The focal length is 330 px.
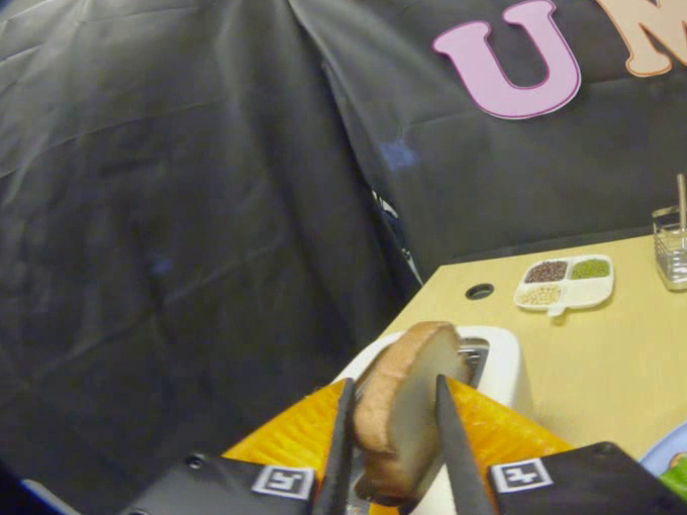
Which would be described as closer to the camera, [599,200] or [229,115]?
[599,200]

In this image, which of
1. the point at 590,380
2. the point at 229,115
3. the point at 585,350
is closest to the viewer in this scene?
the point at 590,380

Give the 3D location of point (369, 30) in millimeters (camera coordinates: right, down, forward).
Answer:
(37, -700, 692)

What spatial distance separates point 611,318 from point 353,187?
67.1 centimetres

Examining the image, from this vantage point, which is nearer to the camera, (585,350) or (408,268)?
(585,350)

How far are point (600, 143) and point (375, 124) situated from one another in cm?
56.7

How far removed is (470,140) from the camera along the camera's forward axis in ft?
2.290

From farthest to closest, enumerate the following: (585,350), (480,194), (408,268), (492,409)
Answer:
1. (408,268)
2. (480,194)
3. (585,350)
4. (492,409)

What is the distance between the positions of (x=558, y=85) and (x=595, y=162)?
21.4 centimetres

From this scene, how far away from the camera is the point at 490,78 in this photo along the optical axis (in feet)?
1.953

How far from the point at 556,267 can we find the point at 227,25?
1052 mm

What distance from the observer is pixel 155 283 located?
1.886 ft

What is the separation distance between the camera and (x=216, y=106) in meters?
0.656

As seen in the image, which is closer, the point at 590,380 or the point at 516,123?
the point at 590,380

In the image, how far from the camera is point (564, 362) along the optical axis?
31.1 cm

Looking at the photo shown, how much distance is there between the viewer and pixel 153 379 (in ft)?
1.763

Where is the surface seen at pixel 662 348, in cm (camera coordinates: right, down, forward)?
(34.9, 12.4, 22.6)

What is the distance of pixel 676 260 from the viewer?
0.932 feet

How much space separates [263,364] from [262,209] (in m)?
0.387

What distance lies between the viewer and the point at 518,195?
0.688m

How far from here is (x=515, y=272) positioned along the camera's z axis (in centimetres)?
59.7

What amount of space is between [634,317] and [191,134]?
881 mm

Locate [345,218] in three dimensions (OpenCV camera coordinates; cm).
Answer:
(0.2, -11.0, 81.4)
